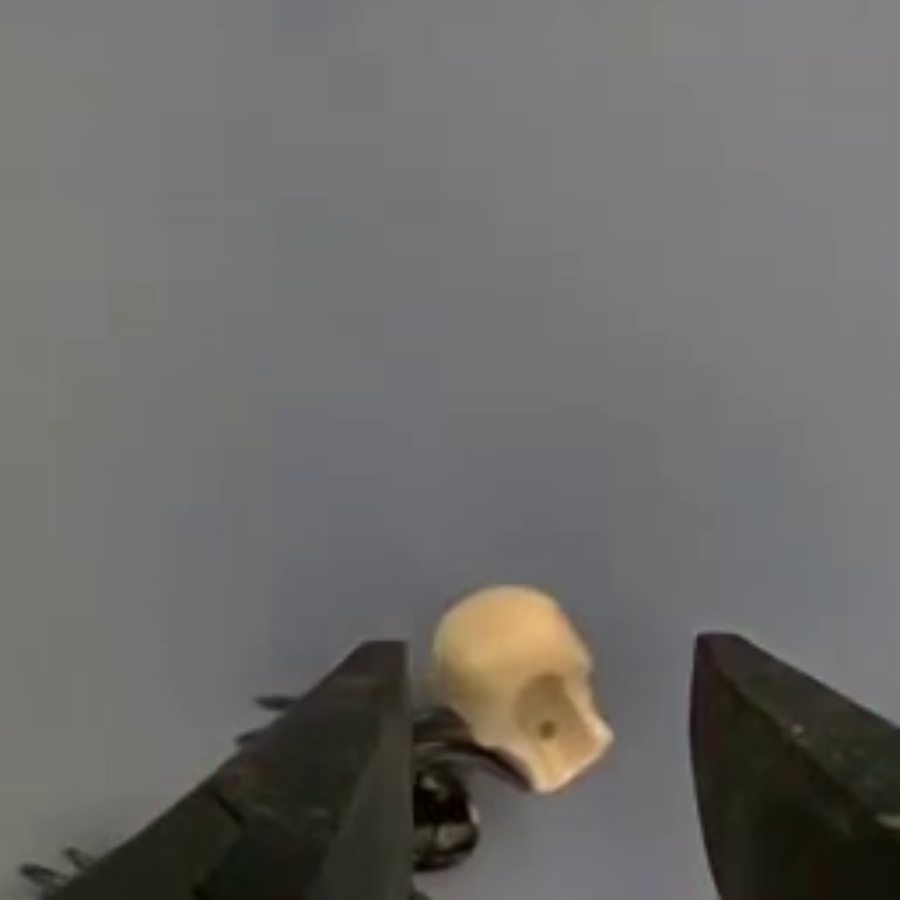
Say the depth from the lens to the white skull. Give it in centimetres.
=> 11.7 centimetres.
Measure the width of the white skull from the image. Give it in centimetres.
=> Probably around 1.5 centimetres.
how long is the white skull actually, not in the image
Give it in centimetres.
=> Around 2.3 centimetres long.
